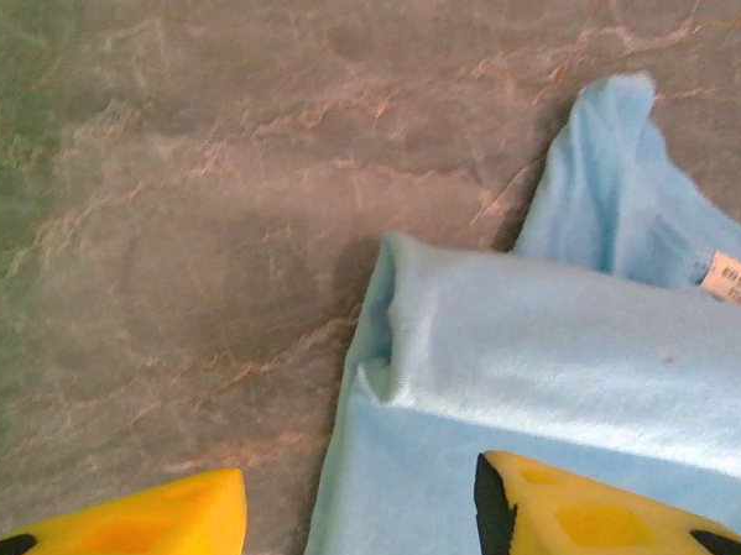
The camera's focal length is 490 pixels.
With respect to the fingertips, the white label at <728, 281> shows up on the right side of the frame.
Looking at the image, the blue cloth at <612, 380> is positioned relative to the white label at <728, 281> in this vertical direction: down.
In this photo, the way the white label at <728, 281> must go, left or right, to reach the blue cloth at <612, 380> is left.
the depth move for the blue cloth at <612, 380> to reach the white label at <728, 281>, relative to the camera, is farther
